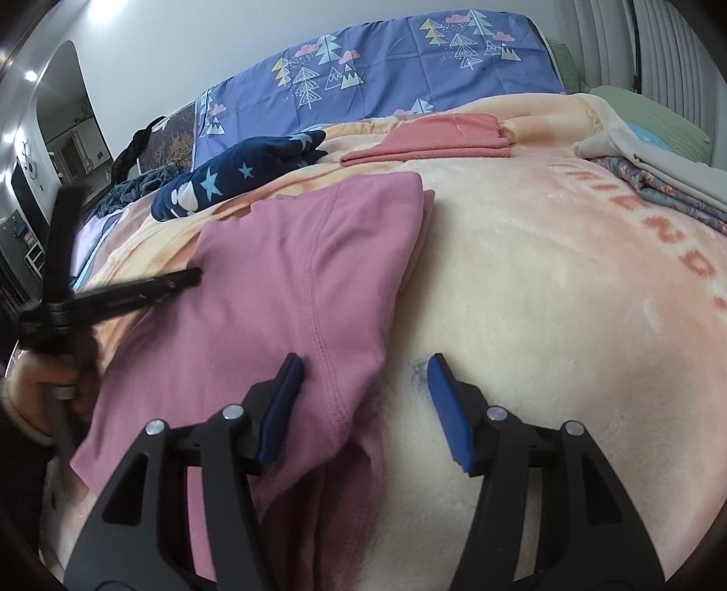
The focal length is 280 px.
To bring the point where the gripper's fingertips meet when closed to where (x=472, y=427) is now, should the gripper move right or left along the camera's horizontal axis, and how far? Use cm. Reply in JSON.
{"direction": "right", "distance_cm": 3.0}

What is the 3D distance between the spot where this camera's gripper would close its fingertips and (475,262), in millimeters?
76

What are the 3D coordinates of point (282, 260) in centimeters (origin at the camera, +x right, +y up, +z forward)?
(-4.8, 1.6, 16.1)

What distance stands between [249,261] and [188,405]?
0.102 m

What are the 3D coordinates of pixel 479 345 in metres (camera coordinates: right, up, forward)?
(0.046, -0.023, 0.104)

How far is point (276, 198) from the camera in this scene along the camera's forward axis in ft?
0.791

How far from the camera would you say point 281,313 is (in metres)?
0.133

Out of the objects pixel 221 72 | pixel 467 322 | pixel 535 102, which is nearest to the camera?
pixel 467 322

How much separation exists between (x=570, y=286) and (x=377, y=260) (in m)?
0.094

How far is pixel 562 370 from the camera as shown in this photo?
0.083 meters

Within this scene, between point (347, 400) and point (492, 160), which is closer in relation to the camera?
point (347, 400)

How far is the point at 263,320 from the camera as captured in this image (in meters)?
0.136

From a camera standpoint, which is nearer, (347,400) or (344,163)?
(347,400)

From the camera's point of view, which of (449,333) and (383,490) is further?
(449,333)

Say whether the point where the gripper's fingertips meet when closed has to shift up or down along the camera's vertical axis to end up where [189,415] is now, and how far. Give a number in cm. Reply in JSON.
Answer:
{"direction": "down", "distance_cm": 2.3}

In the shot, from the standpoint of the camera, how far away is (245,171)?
1.209ft

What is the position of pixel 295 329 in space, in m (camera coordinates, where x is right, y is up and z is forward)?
(-0.031, -0.019, 0.123)

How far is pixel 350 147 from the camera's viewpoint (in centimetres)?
47.2

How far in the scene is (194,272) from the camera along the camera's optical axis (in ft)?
0.628

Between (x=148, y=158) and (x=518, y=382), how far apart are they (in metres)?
1.653

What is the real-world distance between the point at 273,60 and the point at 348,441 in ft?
4.098

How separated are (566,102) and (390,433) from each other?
2.108 feet

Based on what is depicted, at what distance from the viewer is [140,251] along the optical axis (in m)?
0.344

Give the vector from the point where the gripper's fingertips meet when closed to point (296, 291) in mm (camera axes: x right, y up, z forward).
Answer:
(-35, 35, 8)

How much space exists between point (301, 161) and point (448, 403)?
0.449m

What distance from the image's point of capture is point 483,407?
0.256ft

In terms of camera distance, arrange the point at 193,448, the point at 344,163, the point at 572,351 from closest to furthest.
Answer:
the point at 193,448
the point at 572,351
the point at 344,163
